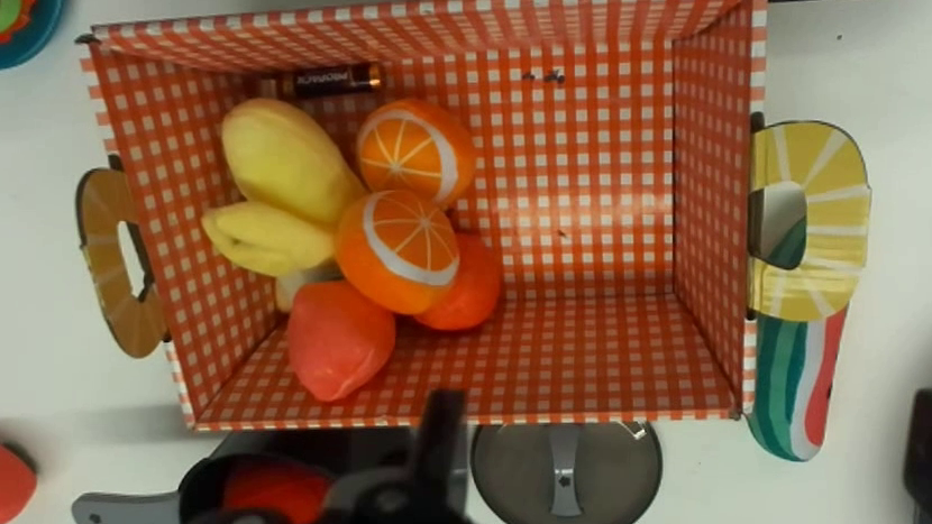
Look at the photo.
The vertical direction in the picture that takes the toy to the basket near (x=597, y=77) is up.
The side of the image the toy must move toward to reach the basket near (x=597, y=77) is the right.
